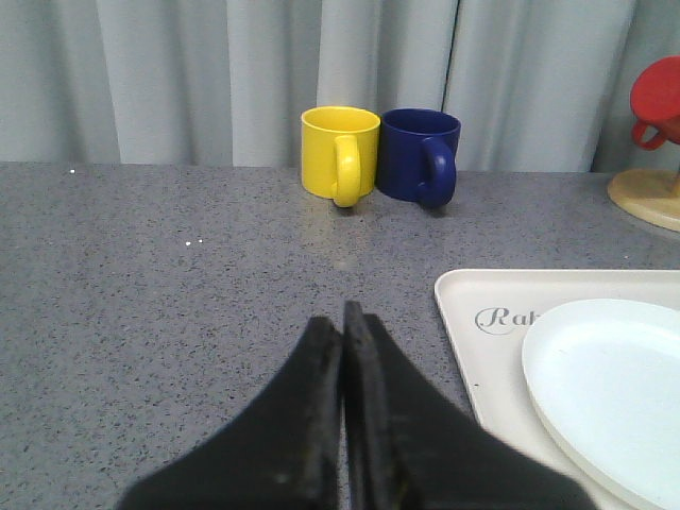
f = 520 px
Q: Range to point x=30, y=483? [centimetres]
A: Point x=30, y=483 sits about 28.1 centimetres away.
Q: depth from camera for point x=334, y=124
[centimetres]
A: About 61.9 centimetres.
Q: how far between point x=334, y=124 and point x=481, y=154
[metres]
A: About 0.203 metres, straight-line.
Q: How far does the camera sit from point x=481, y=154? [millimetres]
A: 680 millimetres or so.
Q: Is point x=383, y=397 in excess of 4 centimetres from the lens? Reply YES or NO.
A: YES
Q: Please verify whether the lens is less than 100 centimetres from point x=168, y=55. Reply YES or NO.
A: YES
